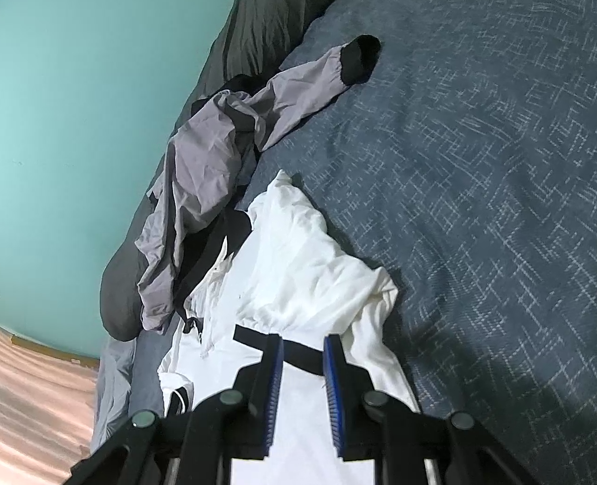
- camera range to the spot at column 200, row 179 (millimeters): 493
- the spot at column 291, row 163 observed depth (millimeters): 384
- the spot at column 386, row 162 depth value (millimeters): 211
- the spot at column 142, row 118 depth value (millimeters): 907
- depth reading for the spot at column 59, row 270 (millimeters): 1134
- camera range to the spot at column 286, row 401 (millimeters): 190
